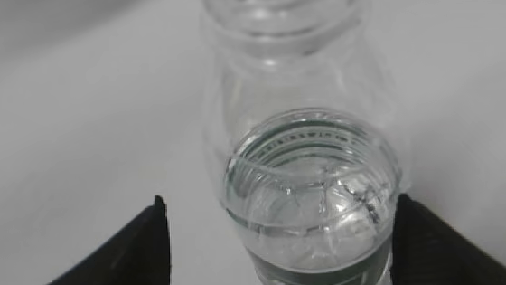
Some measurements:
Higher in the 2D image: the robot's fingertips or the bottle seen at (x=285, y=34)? the bottle seen at (x=285, y=34)
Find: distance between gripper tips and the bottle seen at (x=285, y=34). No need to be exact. about 8 inches
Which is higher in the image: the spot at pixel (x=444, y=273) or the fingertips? the fingertips
